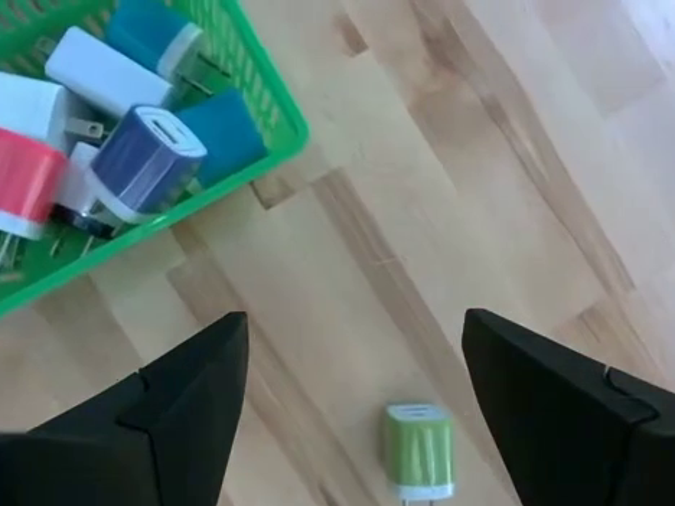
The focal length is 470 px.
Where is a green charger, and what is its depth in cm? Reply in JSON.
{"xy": [420, 450], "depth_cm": 20.6}
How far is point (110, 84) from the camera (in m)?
0.188
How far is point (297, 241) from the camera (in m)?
0.232
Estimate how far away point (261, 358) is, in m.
0.229
